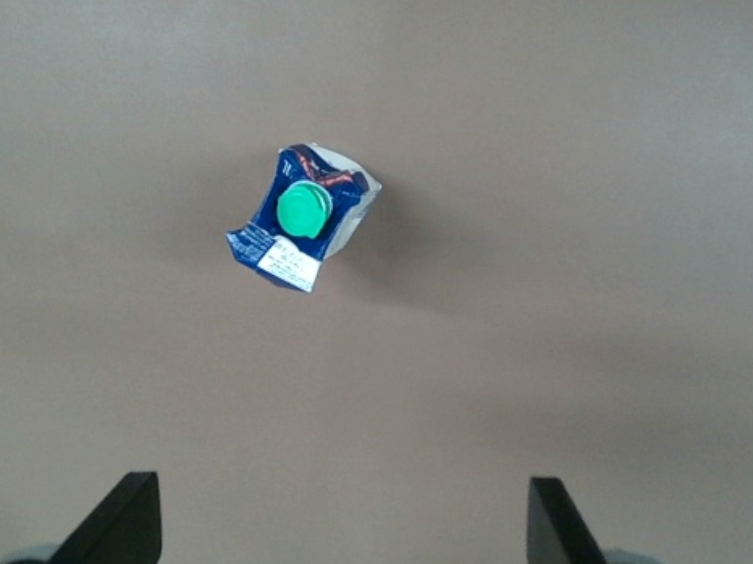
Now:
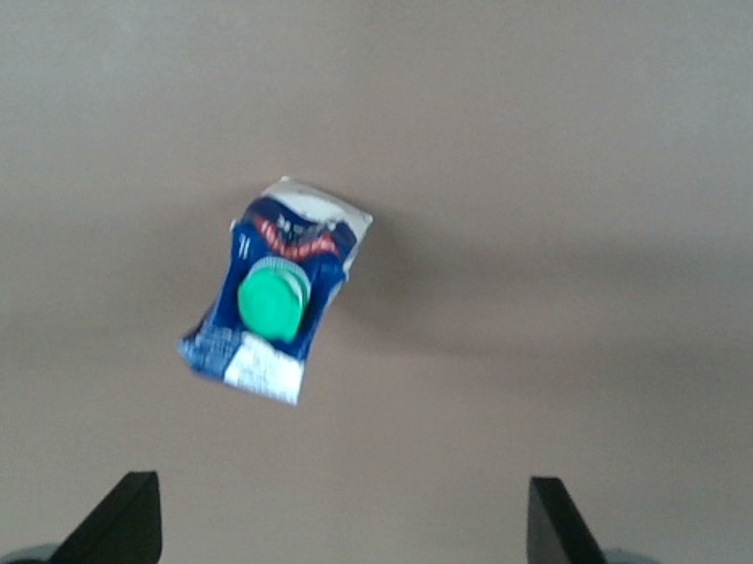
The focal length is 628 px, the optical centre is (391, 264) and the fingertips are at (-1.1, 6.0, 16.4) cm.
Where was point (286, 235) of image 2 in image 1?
[316, 172]
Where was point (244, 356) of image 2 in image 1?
[275, 252]
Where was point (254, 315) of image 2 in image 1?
[288, 219]
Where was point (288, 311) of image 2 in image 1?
[314, 217]
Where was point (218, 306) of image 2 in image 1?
[262, 210]
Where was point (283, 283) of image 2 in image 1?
[314, 195]
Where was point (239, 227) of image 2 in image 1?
[285, 153]
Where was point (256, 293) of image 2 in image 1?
[292, 201]
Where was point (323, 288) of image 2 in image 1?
[342, 208]
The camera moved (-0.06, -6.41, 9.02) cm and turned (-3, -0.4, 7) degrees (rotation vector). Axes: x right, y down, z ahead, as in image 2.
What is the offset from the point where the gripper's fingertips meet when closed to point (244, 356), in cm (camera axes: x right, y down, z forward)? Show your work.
Same point in image 1: (275, 252)
Lens distortion: small
With the camera's turn undone = (275, 252) rotated by (3, 0.4, -7) degrees = (277, 233)
Parallax in y = 233 - 356 = -123 px
Pixels from centre = 233 - 264 = -31 px
Depth = (focal length · move down - pixels from centre · move ahead) / parallax = (628 · (-6.41) - (-31) · 9.02) / (-123) = (-4025.48 - (-279.62)) / (-123) = -3745.86 / (-123) = 30.5 cm
Right of the camera = (x - centre x) · depth / focal length = (244 - 391) · 30.5 / 628 = -7.1 cm
Down from the camera = (y - centre y) · depth / focal length = (356 - 264) · 30.5 / 628 = 4.5 cm
From the fingertips = (right, down, depth) - fingertips = (-7.1, 4.5, 30.5) - (-1.1, 6.0, 16.4) = (-6.0, -1.5, 14.1) cm
If I closed now, would that point be between the fingertips? no
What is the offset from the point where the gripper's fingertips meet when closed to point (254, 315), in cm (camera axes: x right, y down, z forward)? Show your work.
Same point in image 1: (288, 219)
Lens distortion: small
With the camera's turn undone = (288, 219) rotated by (3, 0.4, -7) degrees = (285, 199)
Parallax in y = 199 - 315 = -116 px
Pixels from centre = 199 - 264 = -65 px
Depth = (focal length · move down - pixels from centre · move ahead) / parallax = (628 · (-6.41) - (-65) · 9.02) / (-116) = (-4025.48 - (-586.3)) / (-116) = -3439.18 / (-116) = 29.6 cm
Right of the camera = (x - centre x) · depth / focal length = (254 - 391) · 29.6 / 628 = -6.5 cm
Down from the camera = (y - centre y) · depth / focal length = (315 - 264) · 29.6 / 628 = 2.4 cm
From the fingertips = (right, down, depth) - fingertips = (-6.5, 2.4, 29.6) - (-1.1, 6.0, 16.4) = (-5.4, -3.6, 13.2) cm
If I closed now, would that point be between the fingertips? no
